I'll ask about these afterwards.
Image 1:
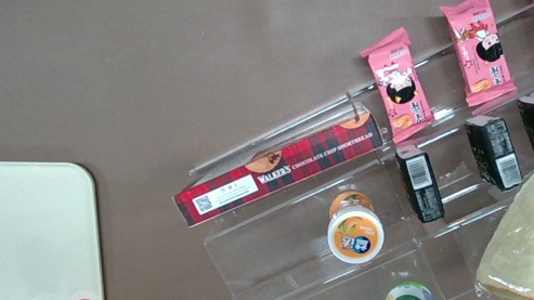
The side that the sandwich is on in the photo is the right.
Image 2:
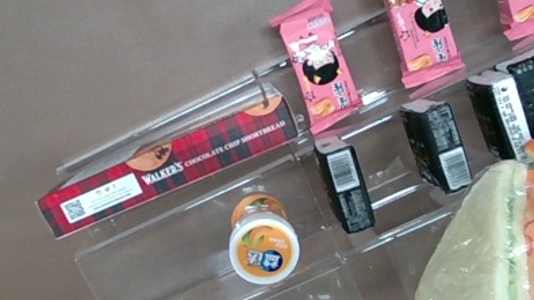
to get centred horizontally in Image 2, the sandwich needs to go left.
